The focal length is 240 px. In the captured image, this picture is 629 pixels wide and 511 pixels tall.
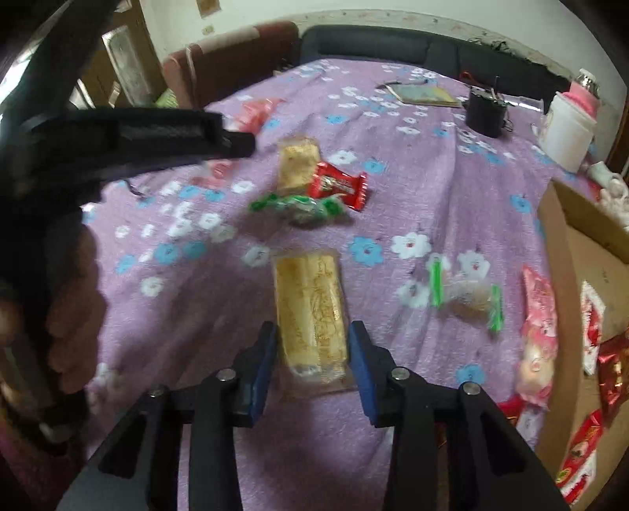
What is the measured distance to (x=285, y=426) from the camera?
104mm

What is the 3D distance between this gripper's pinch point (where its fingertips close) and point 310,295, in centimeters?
2.1

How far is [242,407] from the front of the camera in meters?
0.066

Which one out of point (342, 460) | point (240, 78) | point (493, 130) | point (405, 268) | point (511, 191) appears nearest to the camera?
point (342, 460)

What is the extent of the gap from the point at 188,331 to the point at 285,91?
404 mm

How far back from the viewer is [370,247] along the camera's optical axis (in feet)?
0.510

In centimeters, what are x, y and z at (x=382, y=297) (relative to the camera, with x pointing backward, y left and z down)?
(-13.6, -4.1, 1.9)

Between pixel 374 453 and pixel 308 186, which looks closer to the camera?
pixel 374 453

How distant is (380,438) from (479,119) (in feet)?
1.171

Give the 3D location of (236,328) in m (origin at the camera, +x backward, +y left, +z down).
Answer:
(-0.137, 0.046, 0.039)

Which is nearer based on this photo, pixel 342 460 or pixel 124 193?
pixel 342 460

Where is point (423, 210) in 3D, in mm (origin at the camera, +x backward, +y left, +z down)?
(-165, -84, -41)

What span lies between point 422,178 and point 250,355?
7.36 inches

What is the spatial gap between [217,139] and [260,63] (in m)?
1.569

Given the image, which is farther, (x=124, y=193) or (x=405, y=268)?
(x=124, y=193)

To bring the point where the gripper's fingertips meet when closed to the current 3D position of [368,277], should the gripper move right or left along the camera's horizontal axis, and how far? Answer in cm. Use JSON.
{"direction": "right", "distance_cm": 3.3}

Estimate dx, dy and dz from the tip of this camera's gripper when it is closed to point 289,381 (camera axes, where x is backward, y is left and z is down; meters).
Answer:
(0.012, 0.013, 0.025)

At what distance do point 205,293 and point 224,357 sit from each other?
1.86 inches

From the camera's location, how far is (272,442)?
9.9 cm

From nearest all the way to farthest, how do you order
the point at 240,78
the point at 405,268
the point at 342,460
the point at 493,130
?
the point at 342,460
the point at 405,268
the point at 493,130
the point at 240,78

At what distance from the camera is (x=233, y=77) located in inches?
40.33

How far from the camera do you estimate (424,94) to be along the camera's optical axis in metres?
0.293

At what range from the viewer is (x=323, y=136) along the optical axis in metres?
0.233

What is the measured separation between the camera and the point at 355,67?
0.423 m

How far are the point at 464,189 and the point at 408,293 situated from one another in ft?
0.382

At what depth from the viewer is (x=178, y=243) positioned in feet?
0.586

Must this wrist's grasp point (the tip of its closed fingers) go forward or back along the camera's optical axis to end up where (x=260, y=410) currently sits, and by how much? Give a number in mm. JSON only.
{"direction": "back", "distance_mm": 57}
